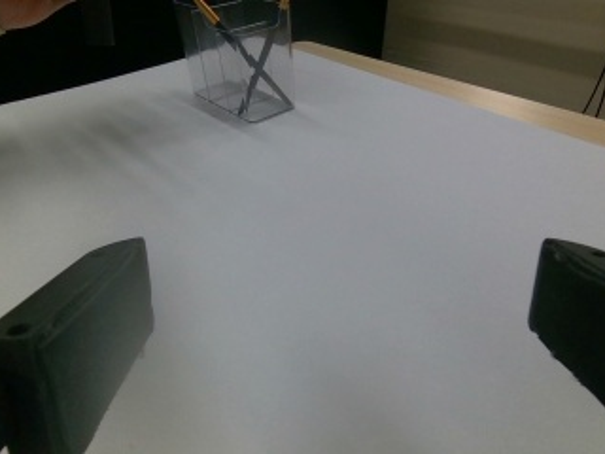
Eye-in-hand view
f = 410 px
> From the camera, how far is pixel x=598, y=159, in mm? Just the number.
321
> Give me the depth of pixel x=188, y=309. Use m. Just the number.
0.229
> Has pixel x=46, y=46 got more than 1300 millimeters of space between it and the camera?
No.
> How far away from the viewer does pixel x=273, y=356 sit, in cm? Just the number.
20.2
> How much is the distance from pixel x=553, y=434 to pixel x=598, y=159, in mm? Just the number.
247
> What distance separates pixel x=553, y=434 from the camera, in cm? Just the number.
16.4
